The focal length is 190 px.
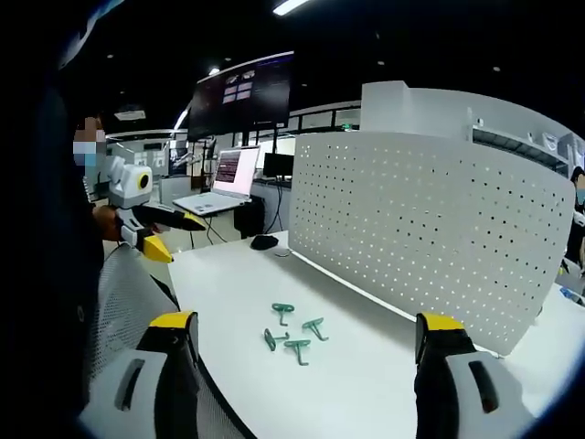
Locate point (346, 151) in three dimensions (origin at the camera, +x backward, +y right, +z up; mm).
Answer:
(-419, 103, 168)

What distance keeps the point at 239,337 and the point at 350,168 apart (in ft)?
1.353

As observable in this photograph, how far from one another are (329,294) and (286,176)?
2737 mm

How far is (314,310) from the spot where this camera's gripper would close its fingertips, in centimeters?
27.8

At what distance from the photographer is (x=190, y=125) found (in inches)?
32.29

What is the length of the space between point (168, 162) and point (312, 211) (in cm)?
584.7

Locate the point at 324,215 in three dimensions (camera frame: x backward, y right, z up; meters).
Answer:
(-0.500, 0.058, 0.023)

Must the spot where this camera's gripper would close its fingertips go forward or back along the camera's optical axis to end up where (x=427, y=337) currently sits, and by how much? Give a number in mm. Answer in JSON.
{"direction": "back", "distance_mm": 59}

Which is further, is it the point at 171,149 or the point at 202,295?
the point at 171,149

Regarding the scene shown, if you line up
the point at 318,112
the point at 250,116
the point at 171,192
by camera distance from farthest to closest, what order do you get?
the point at 318,112
the point at 171,192
the point at 250,116

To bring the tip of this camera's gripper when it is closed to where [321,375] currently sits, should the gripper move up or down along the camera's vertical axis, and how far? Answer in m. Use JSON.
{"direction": "down", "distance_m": 0.172}

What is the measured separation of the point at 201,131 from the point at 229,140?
4.155m

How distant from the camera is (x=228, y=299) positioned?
376 millimetres

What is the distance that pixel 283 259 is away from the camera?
0.582 metres

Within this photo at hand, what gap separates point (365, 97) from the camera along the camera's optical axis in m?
2.516

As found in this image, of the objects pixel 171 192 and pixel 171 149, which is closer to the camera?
pixel 171 192

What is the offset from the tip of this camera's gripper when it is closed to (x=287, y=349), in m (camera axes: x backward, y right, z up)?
(-0.144, -0.036, -0.152)

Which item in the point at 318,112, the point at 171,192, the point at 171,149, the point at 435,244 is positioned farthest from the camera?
the point at 171,149

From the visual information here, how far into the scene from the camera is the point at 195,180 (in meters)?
4.207

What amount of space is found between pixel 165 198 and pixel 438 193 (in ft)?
14.849

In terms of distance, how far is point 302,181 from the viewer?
21.70 inches

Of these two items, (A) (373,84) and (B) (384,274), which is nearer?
(B) (384,274)

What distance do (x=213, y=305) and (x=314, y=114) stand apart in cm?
482.3

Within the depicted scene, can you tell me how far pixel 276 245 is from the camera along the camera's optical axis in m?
0.673

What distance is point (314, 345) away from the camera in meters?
0.285

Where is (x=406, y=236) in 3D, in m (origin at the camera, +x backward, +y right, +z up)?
(-0.342, 0.204, -0.024)

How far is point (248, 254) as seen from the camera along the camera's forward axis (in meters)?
0.588
